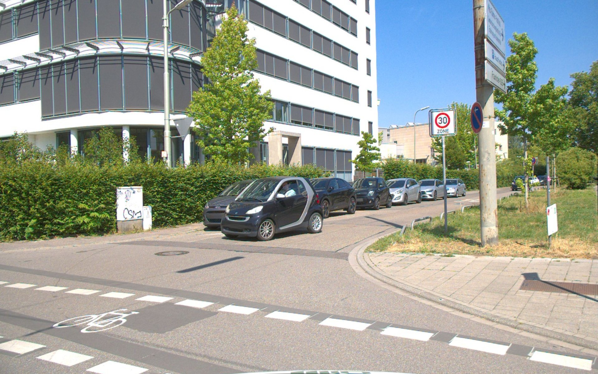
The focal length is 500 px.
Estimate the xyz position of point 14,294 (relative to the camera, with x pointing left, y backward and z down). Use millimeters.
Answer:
(3958, -6872, 1432)

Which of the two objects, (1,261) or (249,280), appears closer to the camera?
(249,280)

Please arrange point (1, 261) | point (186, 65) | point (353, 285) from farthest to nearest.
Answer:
point (186, 65) > point (1, 261) > point (353, 285)

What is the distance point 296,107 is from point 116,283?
32805mm

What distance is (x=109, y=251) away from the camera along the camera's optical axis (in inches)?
415

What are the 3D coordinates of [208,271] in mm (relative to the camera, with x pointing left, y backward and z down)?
(1506, -7924, 1321)

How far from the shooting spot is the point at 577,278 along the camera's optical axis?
22.3 ft

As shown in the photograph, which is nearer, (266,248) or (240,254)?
(240,254)

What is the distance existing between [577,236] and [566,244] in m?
0.92

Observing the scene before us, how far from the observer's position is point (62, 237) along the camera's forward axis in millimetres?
13543

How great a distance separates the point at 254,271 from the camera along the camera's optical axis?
25.8ft

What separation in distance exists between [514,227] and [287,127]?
28.0 metres

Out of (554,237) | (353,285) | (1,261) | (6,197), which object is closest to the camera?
(353,285)

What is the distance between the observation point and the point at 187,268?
823 cm

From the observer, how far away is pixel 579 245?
8658 mm

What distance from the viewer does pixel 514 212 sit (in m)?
16.2

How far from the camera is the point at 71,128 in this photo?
23.9m

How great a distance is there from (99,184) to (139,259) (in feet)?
21.1

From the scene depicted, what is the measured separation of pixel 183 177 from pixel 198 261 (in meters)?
8.71

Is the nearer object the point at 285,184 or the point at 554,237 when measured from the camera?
the point at 554,237

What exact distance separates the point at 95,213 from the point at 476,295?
1216cm

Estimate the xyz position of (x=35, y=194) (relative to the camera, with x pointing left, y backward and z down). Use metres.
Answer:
(7.56, -14.15, 0.27)

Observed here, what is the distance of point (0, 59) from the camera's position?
26179mm
